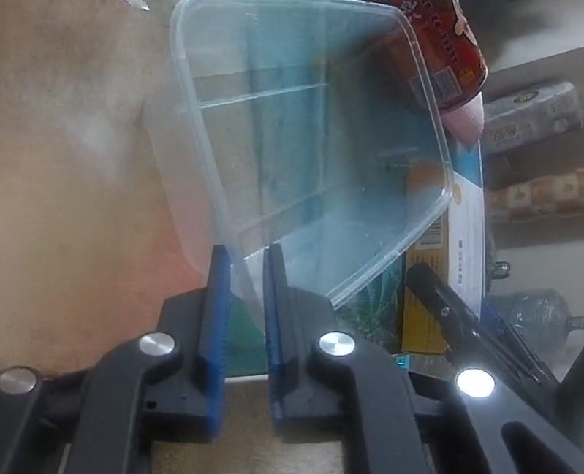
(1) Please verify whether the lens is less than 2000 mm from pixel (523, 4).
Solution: Yes.
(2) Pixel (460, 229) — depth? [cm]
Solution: 27.5 cm.
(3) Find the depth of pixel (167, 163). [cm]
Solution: 15.2 cm.
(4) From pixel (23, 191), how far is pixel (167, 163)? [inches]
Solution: 2.1 in.
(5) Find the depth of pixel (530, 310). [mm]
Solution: 1434 mm.
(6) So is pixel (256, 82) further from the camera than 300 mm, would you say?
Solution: No.
